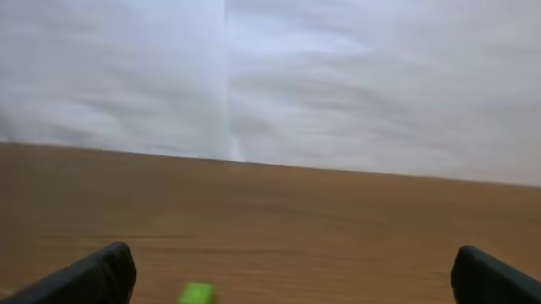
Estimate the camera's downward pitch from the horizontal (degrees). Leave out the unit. 22
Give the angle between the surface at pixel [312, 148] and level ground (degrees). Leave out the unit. 90
